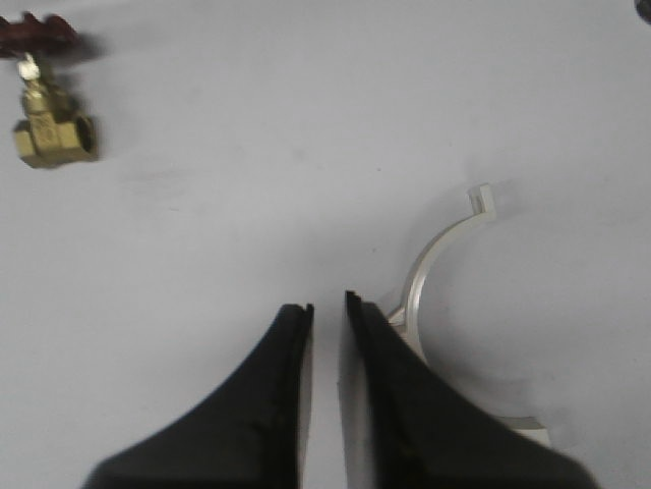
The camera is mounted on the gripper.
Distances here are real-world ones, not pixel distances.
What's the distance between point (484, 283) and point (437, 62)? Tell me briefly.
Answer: Best guess: 13 centimetres.
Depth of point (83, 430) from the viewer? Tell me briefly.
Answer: About 28 centimetres.
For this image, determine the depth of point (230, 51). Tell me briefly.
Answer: Maybe 30 centimetres.
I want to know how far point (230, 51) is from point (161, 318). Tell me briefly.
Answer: Roughly 16 centimetres in a straight line.
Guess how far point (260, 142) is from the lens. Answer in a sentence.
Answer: The depth is 29 centimetres.
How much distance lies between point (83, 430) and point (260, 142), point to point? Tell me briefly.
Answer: Somewhere around 19 centimetres.
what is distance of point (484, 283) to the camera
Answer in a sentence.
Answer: The camera is 28 centimetres from point (484, 283).
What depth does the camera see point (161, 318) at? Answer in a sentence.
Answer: I'd estimate 28 centimetres.
